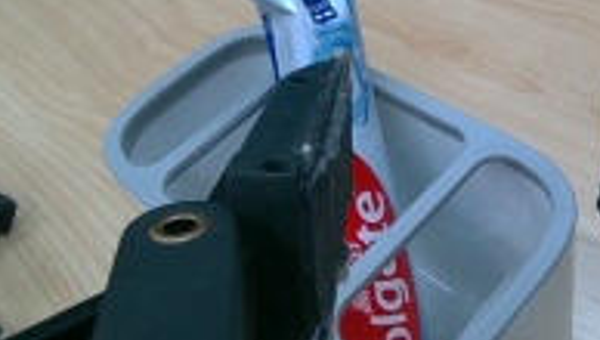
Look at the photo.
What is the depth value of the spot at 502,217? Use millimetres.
196 mm.
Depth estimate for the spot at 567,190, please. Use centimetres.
16.6 cm.
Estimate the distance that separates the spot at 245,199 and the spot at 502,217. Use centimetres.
13.7 cm.
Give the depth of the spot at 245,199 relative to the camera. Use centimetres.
7.6 cm.
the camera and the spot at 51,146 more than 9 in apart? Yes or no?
Yes.
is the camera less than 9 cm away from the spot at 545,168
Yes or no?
No.
